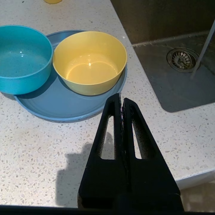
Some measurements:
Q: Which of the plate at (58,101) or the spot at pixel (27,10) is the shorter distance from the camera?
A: In the comparison between the plate at (58,101) and the spot at pixel (27,10), the closer to the camera is the plate at (58,101).
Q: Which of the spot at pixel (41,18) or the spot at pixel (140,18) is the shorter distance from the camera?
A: In the comparison between the spot at pixel (41,18) and the spot at pixel (140,18), the closer to the camera is the spot at pixel (41,18).
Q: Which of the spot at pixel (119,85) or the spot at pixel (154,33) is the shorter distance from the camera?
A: In the comparison between the spot at pixel (119,85) and the spot at pixel (154,33), the closer to the camera is the spot at pixel (119,85).
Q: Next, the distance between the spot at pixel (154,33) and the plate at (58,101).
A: distance from the spot at pixel (154,33) to the plate at (58,101) is roughly 47.5 centimeters
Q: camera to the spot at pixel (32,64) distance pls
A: From the lens, the spot at pixel (32,64) is about 33.8 centimeters away.
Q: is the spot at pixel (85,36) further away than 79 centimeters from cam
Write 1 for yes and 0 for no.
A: 0
